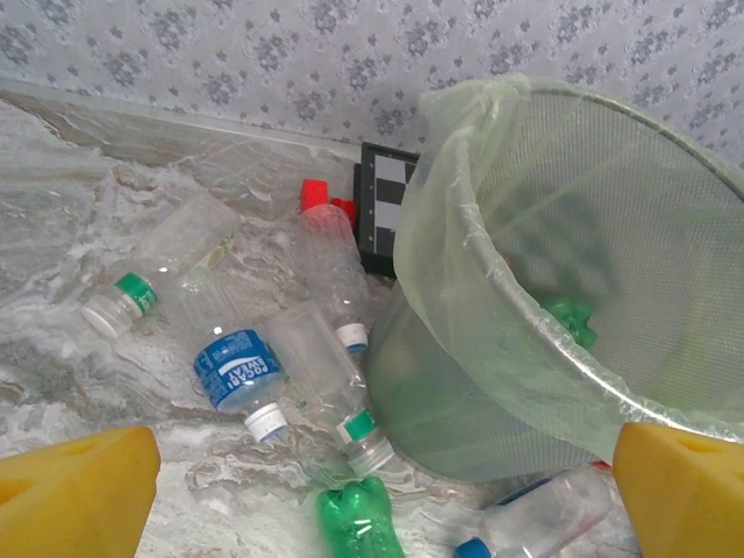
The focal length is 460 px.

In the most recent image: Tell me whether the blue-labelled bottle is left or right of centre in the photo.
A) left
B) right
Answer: A) left
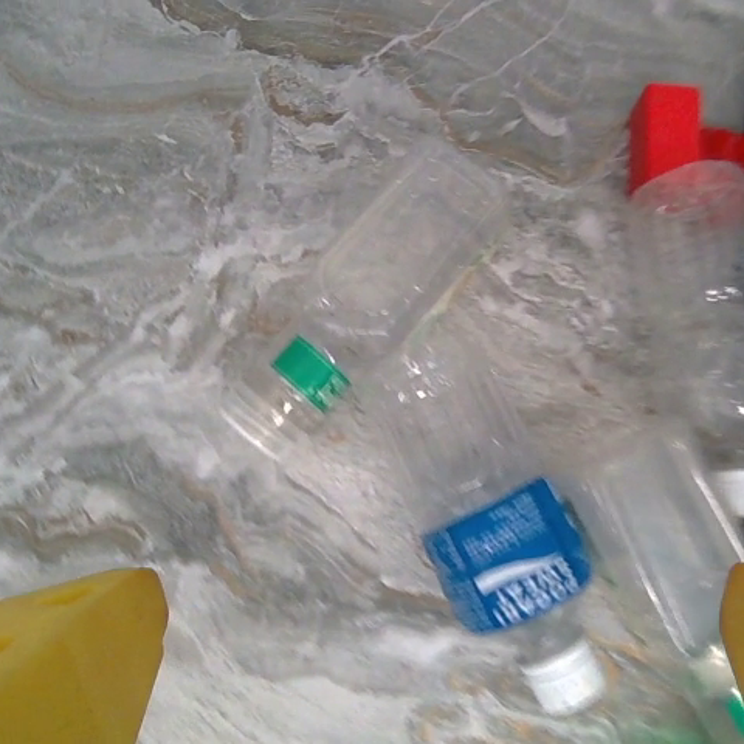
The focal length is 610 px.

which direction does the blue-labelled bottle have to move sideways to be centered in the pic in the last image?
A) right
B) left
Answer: B) left
